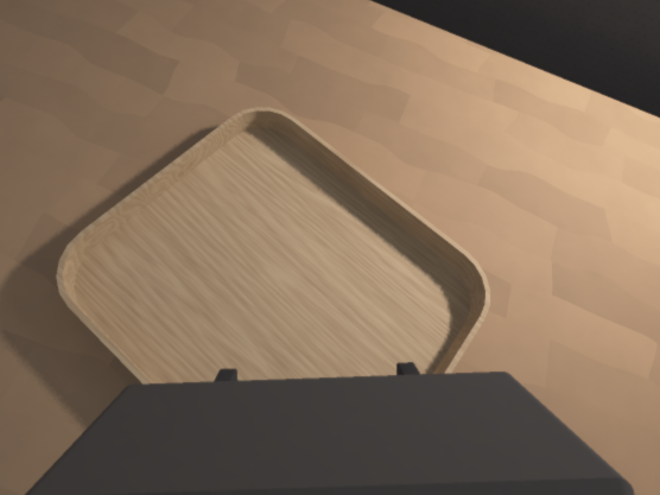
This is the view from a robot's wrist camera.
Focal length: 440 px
| the tray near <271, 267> lateral offset from the gripper axis (millimetres) | 38 to the left |
| pixel <533, 289> lateral offset from the gripper axis (millimetres) | 221 to the right |
| pixel <280, 270> lateral offset from the gripper axis (millimetres) | 30 to the left |
| pixel <324, 70> lateral offset from the gripper axis (millimetres) | 15 to the right |
| Cam-frame TCP up/down to face pixel <324, 70> | up |
| forward distance from the jaw tips along the gripper's axis to the tray (millimetres) | 236 |
